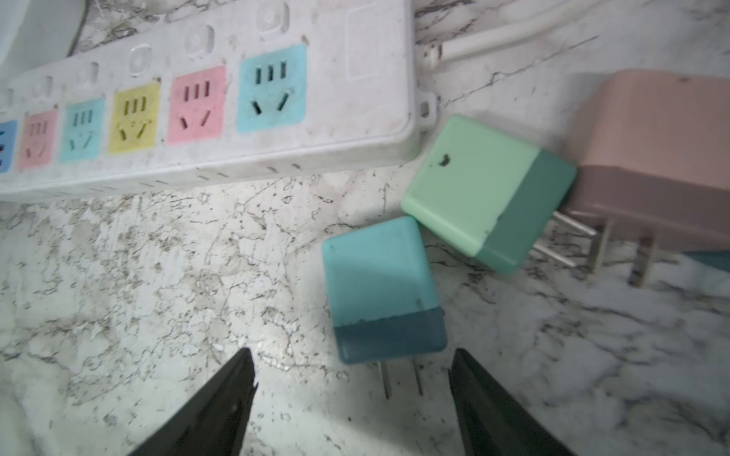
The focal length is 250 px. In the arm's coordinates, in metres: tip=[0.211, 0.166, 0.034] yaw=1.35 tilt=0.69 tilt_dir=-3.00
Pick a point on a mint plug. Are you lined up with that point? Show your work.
Mint plug: pixel (481, 189)
Where the gripper would land if lowered straight down: (357, 366)
Error right in the image: about 0.047 m
Error up in the image: about 0.061 m
Image right, in the arm's axes = (cos(yaw), sin(yaw)) = (cos(1.35), sin(1.35)) = (0.219, 0.976)
Image up, in the arm's axes = (-sin(yaw), cos(yaw)) = (-0.976, 0.219)
Move = error right * image right + error up * image up = 0.047 * (0.219, 0.976) + 0.061 * (-0.976, 0.219) = (-0.049, 0.059) m
Target = tip + move = (0.211, 0.166) + (-0.049, 0.059) = (0.162, 0.225) m
Length of the move = sqrt((-0.049)^2 + 0.059^2) = 0.077 m
Lined up (within 0.02 m)? 0.077 >= 0.02, so no
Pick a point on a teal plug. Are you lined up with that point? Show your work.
Teal plug: pixel (383, 287)
Where the gripper would land if lowered straight down: (357, 366)
Error right in the image: about 0.010 m
Error up in the image: about 0.028 m
Image right, in the arm's axes = (cos(yaw), sin(yaw)) = (cos(1.35), sin(1.35)) = (0.219, 0.976)
Image up, in the arm's axes = (-sin(yaw), cos(yaw)) = (-0.976, 0.219)
Move = error right * image right + error up * image up = 0.010 * (0.219, 0.976) + 0.028 * (-0.976, 0.219) = (-0.025, 0.016) m
Target = tip + move = (0.211, 0.166) + (-0.025, 0.016) = (0.186, 0.182) m
Length of the move = sqrt((-0.025)^2 + 0.016^2) = 0.030 m
Lined up (within 0.02 m)? 0.030 >= 0.02, so no
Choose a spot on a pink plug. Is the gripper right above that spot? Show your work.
Pink plug: pixel (651, 158)
Where the gripper would land if lowered straight down: (357, 366)
Error right in the image: about 0.096 m
Error up in the image: about 0.067 m
Image right, in the arm's axes = (cos(yaw), sin(yaw)) = (cos(1.35), sin(1.35)) = (0.219, 0.976)
Image up, in the arm's axes = (-sin(yaw), cos(yaw)) = (-0.976, 0.219)
Move = error right * image right + error up * image up = 0.096 * (0.219, 0.976) + 0.067 * (-0.976, 0.219) = (-0.044, 0.108) m
Target = tip + move = (0.211, 0.166) + (-0.044, 0.108) = (0.167, 0.274) m
Length of the move = sqrt((-0.044)^2 + 0.108^2) = 0.117 m
Lined up (within 0.02 m)? 0.117 >= 0.02, so no
